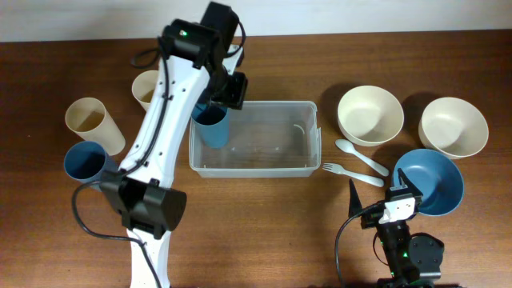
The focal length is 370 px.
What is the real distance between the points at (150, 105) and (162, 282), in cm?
34.3
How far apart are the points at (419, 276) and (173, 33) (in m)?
0.53
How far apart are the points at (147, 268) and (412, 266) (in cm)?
44.0
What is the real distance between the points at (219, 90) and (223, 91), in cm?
1.6
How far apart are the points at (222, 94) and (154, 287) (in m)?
0.36
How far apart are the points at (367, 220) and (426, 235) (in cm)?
11.4
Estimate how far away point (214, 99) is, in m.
0.68
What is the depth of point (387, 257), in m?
0.69
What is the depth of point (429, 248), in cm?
60.1
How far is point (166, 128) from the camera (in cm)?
49.1
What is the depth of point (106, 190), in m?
0.48
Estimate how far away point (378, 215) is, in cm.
70.5
